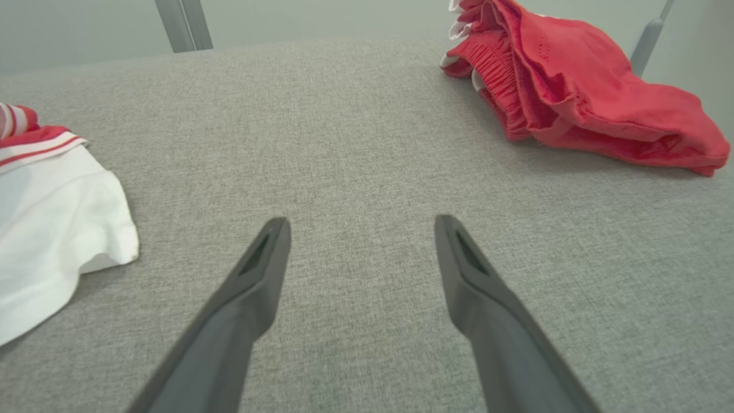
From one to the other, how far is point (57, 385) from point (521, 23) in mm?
280

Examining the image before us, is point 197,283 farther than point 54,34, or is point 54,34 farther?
point 54,34

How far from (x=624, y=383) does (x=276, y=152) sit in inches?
7.92

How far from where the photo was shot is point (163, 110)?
0.830 ft

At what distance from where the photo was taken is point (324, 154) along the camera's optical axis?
0.726ft

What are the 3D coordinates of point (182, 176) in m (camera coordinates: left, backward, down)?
(0.107, -0.203, -0.017)

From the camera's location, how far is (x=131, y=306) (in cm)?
14.9

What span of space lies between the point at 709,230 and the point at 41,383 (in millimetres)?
316

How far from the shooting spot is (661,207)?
0.205 metres

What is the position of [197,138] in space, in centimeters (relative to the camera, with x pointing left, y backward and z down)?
(11.1, -22.9, -4.4)

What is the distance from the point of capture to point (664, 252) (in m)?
0.183

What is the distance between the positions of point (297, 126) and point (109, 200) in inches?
4.68

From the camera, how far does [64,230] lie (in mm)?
162

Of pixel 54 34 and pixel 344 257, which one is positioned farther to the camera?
pixel 54 34

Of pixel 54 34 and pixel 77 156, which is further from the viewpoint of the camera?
pixel 54 34

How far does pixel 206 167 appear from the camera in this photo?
0.209m

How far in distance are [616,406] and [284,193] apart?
17.0cm

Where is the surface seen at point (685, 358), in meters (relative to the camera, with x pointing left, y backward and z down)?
(-0.127, -0.147, 0.061)

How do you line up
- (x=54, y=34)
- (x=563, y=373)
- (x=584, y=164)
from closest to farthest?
(x=563, y=373), (x=584, y=164), (x=54, y=34)

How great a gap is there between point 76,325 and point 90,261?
2.7 centimetres

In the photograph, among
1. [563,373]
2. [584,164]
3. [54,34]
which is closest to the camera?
[563,373]

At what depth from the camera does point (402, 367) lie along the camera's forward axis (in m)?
0.140

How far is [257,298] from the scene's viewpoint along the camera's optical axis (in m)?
0.083
